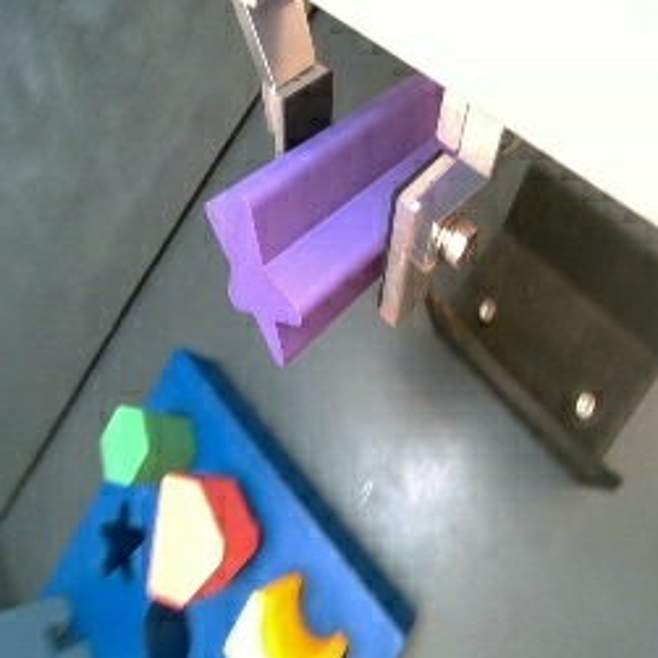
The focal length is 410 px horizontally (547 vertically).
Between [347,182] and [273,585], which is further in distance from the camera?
[273,585]

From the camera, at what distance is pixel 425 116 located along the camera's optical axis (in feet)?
0.496

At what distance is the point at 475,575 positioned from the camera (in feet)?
0.906

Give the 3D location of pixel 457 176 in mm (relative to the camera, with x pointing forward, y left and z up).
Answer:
(108, -34, 30)

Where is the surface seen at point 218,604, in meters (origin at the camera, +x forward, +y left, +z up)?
(0.280, 0.076, -0.143)

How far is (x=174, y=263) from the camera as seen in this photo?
0.412 m

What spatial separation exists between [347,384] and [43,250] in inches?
11.91

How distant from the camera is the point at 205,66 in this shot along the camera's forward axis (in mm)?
383

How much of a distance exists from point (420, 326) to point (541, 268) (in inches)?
3.51

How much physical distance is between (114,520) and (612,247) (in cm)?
38.5

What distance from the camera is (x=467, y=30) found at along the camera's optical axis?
69mm

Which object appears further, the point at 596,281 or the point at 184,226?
the point at 184,226

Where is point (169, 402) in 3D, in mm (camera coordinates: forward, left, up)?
(324, 127, -44)

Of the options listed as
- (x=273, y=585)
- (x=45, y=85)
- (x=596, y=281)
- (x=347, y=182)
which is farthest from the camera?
(x=45, y=85)

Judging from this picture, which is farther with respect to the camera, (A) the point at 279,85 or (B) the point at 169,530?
(B) the point at 169,530

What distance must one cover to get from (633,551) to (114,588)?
1.178 ft

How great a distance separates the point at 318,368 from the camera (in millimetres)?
340

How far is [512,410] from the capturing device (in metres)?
0.279

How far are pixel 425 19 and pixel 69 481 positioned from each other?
464 mm

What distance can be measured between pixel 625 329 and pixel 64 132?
1.510ft

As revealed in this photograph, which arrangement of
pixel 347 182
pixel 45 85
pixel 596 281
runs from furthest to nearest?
pixel 45 85 → pixel 596 281 → pixel 347 182

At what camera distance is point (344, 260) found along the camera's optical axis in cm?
12.2

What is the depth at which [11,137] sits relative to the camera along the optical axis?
0.353m
